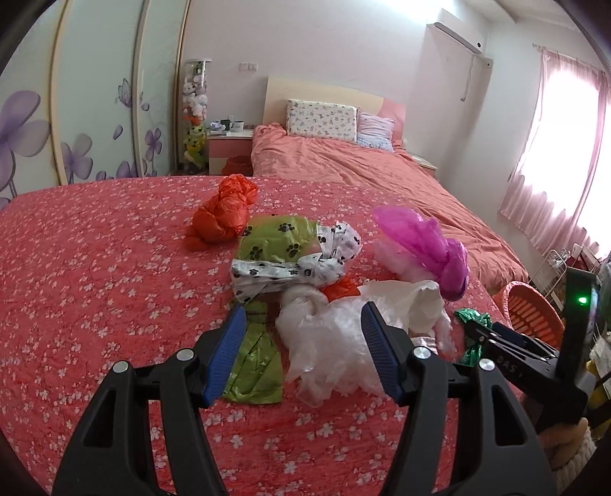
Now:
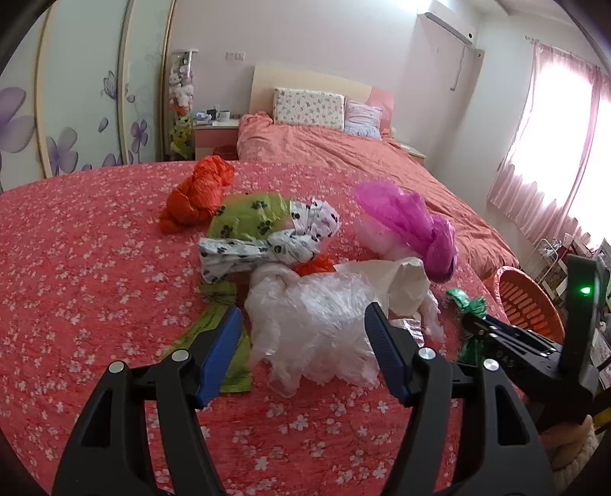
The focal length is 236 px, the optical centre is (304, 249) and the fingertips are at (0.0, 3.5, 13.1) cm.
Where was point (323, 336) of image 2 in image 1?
[353, 353]
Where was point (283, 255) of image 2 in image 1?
[313, 277]
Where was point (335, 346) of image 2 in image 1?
[363, 362]
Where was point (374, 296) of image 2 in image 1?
[396, 316]
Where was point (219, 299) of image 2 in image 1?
[251, 318]
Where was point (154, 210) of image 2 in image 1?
[178, 225]
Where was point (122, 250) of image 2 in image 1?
[148, 266]
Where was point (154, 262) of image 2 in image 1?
[182, 279]
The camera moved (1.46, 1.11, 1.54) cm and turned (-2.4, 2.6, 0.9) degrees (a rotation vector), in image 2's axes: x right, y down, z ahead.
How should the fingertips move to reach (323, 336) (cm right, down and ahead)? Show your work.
Same point in image 1: (353, 353)
Lens distortion: too large to triangulate
Depth by eye ≈ 12.3 cm
Right of the camera ≈ 1.0 cm
Down from the camera ≈ 4.8 cm
Offset = (right, down, depth) - fingertips = (1.0, 4.8, 12.3) - (0.0, 3.5, 13.1) = (1.0, 1.3, -0.8) cm
Would the fingertips close on that exact spot? maybe
